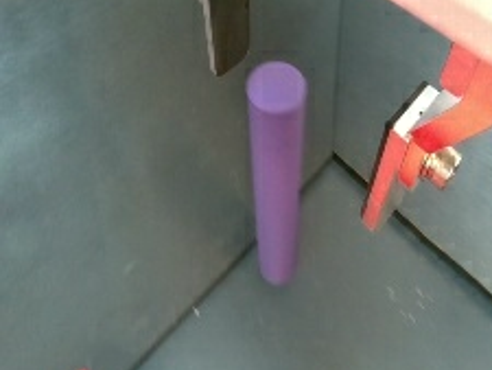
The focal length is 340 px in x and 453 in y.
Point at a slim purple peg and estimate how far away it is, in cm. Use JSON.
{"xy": [276, 93], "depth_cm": 18.6}
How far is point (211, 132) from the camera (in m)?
0.29
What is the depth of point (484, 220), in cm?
28.4
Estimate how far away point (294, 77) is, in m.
0.19
